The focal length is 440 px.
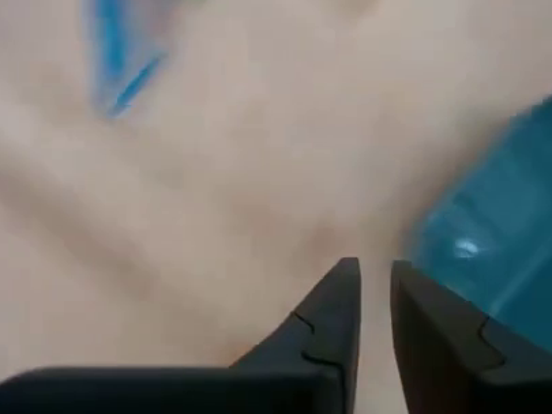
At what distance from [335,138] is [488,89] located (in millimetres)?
108

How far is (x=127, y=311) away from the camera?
272 millimetres

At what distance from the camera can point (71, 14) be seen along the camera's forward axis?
0.264 m

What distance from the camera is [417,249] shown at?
0.269m

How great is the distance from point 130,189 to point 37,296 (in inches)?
3.08

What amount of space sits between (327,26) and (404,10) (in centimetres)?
5.1

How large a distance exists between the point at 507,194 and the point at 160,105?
0.725 feet

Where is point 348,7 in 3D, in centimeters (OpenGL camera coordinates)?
(4.5, 12.4, -26.9)

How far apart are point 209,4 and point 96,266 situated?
166mm

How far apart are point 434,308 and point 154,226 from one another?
21.8 cm

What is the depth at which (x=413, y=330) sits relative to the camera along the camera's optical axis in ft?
0.276

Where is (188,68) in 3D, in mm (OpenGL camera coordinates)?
(-50, 81, -267)

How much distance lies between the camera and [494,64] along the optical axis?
274 millimetres

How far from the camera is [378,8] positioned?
27.0cm

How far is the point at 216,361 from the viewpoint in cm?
27.5

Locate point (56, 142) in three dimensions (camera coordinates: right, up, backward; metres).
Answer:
(-0.122, 0.037, -0.266)

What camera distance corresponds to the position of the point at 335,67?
0.270m

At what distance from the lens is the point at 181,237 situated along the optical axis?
271 millimetres
